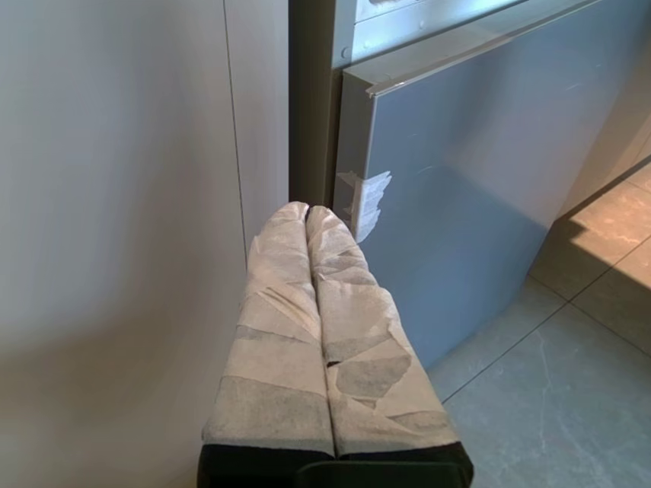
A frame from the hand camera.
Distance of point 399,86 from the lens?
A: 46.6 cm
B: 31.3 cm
A

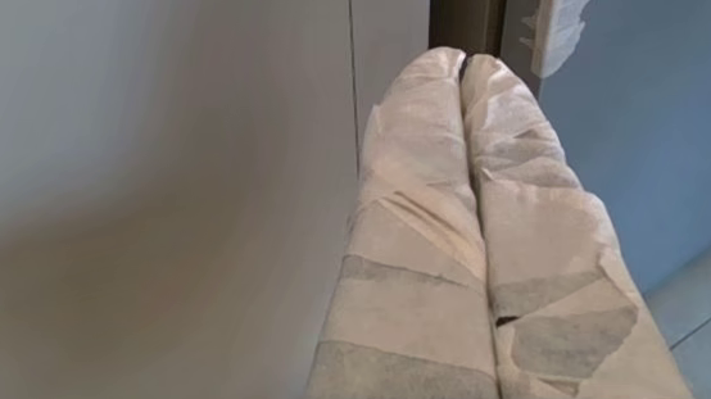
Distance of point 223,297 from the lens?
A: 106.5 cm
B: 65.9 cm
B

